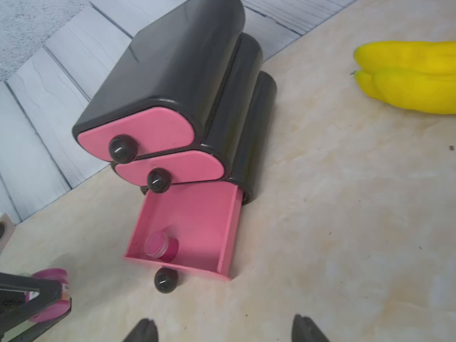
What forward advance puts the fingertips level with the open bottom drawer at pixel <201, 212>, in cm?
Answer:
about 22.8 centimeters
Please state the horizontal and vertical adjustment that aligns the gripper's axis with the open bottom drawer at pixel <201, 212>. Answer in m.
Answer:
left: 0.036 meters and down: 0.108 meters
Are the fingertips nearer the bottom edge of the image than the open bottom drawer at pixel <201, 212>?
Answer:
yes
